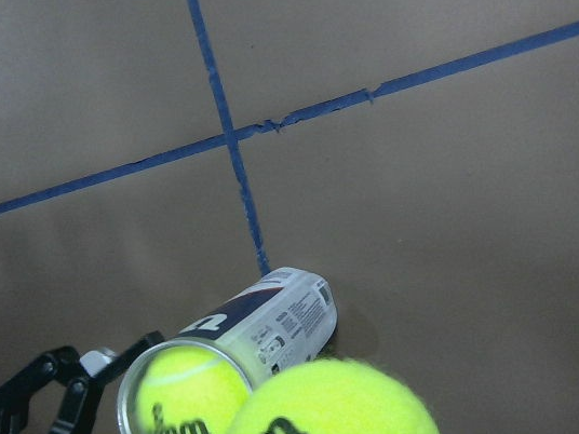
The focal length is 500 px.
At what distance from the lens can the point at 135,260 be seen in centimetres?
48.2

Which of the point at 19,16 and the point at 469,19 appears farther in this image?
the point at 19,16

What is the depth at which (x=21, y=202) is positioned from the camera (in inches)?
20.11

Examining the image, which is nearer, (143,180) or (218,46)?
(218,46)

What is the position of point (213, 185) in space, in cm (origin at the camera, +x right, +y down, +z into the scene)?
(-6.9, -2.9, 45.4)

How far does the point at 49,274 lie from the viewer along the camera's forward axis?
1.674 ft

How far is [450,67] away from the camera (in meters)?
0.393

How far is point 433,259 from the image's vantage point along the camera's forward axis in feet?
1.342

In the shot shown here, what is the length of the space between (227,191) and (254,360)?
0.209 meters

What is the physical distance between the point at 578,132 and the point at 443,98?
10.2 cm

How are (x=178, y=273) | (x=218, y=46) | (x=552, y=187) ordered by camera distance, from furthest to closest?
1. (x=178, y=273)
2. (x=218, y=46)
3. (x=552, y=187)

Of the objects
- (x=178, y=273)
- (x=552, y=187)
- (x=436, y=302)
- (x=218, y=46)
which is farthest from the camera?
(x=178, y=273)

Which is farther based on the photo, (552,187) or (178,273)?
(178,273)

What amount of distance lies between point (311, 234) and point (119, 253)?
0.194m

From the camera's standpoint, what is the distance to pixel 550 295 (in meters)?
0.389

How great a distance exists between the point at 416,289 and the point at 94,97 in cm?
34.6

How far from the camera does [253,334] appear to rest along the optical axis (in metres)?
0.291

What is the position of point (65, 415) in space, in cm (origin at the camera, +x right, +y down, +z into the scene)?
(-11.5, 10.2, 25.4)

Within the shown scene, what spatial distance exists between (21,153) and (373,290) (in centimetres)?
37.6

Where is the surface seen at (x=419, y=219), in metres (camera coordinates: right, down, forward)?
(0.107, 0.002, 0.410)

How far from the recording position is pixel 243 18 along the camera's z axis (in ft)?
1.423

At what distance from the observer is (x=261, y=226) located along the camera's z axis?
17.55 inches

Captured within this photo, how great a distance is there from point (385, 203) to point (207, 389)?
22.5cm
